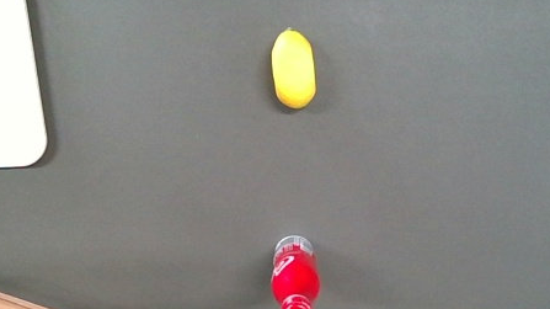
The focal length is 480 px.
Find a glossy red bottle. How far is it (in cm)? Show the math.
Pixel: (295, 276)
Edge pixels: (271, 282), (319, 282)
Apparent size = 319 - 271 = 48 px
Physical size ≈ 5.0 cm
Distance from the camera = focal length × physical size / apparent size = 480 × 5.0 / 48 = 50.0 cm
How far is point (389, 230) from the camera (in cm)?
60.4
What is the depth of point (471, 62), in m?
0.562
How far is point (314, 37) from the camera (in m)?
0.552
